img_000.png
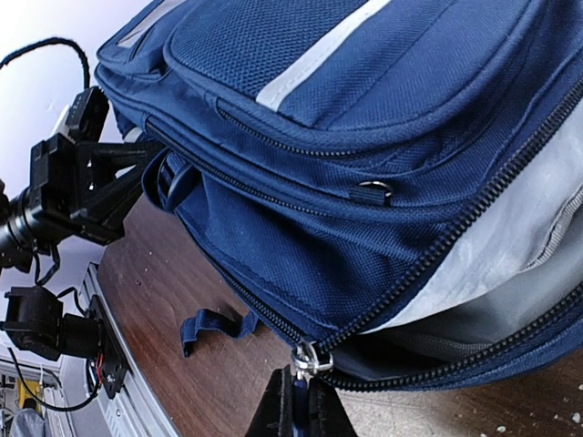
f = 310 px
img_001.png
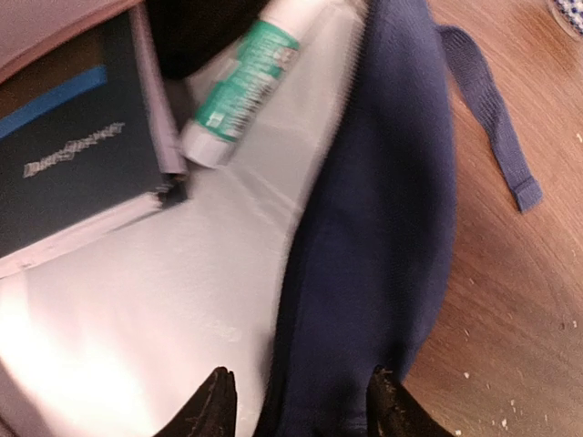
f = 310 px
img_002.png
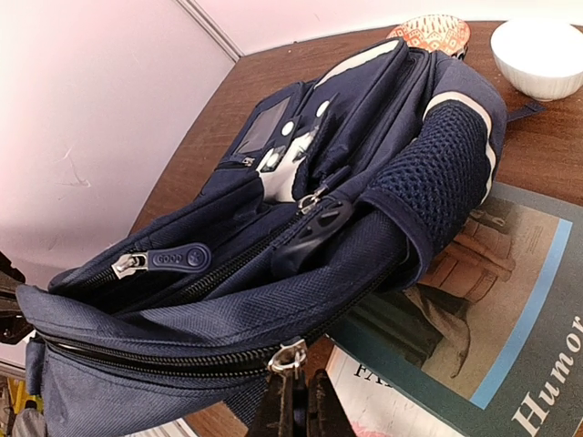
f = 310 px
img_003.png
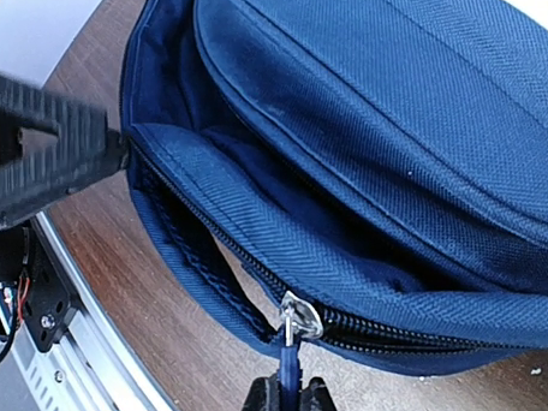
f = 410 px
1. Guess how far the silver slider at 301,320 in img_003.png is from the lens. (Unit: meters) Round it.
0.10 m
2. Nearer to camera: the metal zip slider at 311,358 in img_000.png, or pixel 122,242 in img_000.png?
the metal zip slider at 311,358 in img_000.png
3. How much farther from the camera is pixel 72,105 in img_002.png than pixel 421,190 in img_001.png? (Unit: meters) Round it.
0.36 m
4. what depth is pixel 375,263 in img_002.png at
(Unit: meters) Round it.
0.11 m
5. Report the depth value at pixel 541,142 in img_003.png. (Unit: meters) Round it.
0.08 m
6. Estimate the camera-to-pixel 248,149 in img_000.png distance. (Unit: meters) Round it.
0.11 m
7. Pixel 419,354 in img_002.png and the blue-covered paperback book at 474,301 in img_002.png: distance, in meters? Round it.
0.05 m
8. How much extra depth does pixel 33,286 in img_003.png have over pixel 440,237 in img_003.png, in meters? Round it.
0.22 m
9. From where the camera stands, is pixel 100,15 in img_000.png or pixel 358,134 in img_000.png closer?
pixel 358,134 in img_000.png
